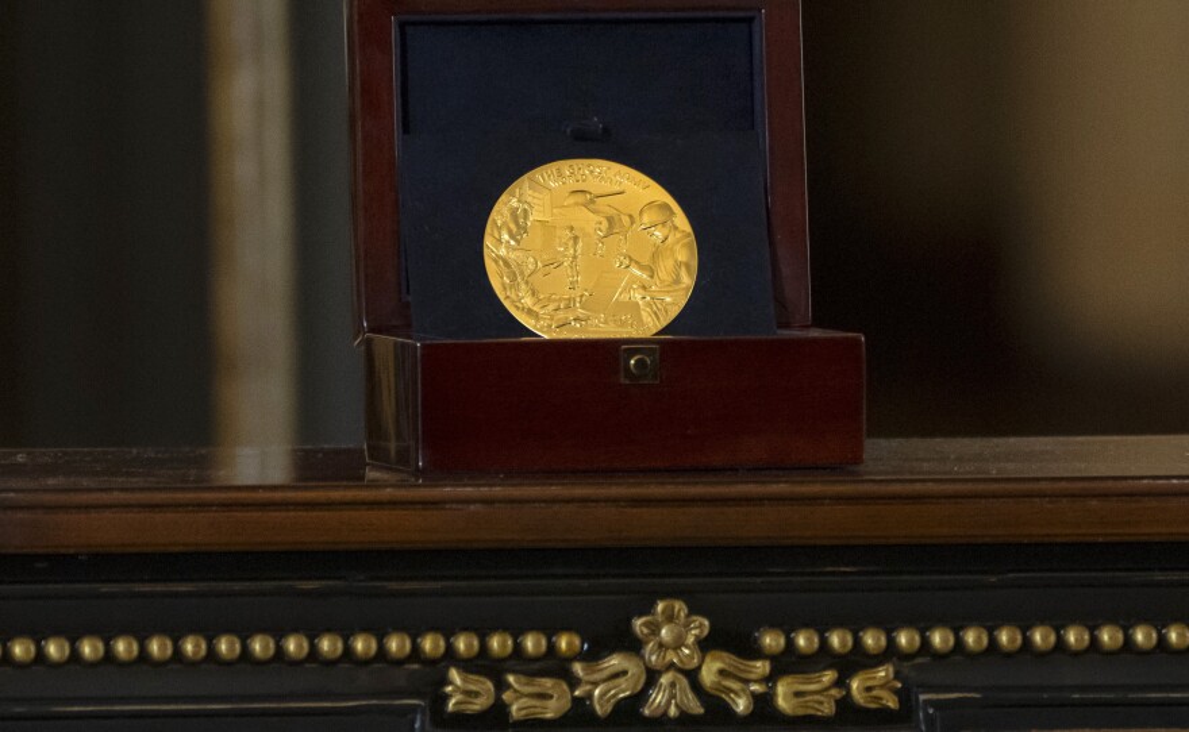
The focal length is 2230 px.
Measured from the camera, the gold leaf scroll ornament at pixel (610, 681) is 752 millimetres away.
The depth of the gold medal is 809 millimetres.
Between pixel (962, 137) and pixel (662, 239), the one lying at greater depth is pixel (962, 137).
Straight-line distance, the gold medal at pixel (589, 251) to the circular medal rim at pixel (585, 161): 35 millimetres.
The offset in depth of pixel (1142, 211) relative to the gold floral ornament at pixel (674, 681) is 277 millimetres.
Pixel (639, 420) sits 754 millimetres from the camera.
Judging by eye, the circular medal rim is 818 millimetres from the camera.
